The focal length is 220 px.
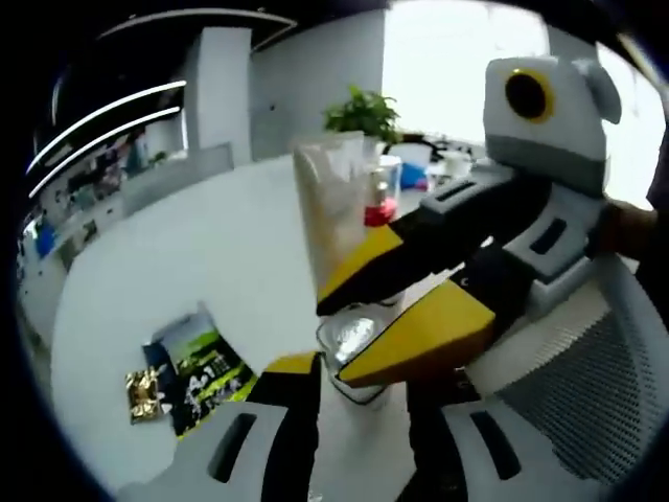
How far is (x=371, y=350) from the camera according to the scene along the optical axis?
0.063 m

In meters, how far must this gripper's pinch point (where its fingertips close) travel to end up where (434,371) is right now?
0.070

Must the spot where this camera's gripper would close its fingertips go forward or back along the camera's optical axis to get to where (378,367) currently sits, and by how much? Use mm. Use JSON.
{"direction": "back", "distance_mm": 65}

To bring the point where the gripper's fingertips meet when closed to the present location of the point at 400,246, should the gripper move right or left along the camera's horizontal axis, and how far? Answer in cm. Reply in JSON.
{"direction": "right", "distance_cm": 2.1}

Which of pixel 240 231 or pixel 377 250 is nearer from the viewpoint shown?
pixel 377 250

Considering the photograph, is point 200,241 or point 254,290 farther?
point 200,241

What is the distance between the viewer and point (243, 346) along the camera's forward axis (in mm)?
199

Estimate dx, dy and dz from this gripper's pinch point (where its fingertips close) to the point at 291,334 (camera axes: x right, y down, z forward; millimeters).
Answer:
(-66, 30, 93)

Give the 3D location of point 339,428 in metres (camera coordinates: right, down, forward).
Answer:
(-0.013, 0.137, 0.140)

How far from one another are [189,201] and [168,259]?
0.412 m

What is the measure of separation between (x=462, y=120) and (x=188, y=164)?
247.4 centimetres

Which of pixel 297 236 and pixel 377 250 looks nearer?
pixel 377 250

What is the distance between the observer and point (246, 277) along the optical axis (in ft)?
0.950

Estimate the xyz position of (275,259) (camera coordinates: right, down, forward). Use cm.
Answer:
(-12.4, 0.4, 32.7)

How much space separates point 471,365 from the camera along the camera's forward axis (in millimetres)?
62

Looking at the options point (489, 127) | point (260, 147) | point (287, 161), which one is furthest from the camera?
point (260, 147)

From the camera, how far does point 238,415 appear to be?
0.165 ft

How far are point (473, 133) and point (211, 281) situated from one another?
230.7cm

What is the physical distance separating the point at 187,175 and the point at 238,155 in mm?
1163

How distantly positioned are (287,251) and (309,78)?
2.798m

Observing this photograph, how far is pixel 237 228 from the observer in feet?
1.363

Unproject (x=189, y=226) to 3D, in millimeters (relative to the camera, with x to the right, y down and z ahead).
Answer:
(-412, -77, 434)

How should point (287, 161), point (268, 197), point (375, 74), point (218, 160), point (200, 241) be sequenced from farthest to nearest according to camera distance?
point (375, 74)
point (218, 160)
point (287, 161)
point (268, 197)
point (200, 241)

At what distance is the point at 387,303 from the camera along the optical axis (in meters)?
0.147

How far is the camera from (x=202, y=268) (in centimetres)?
30.4

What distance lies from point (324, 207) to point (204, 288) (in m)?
0.266

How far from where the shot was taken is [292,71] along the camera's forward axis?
6.629ft
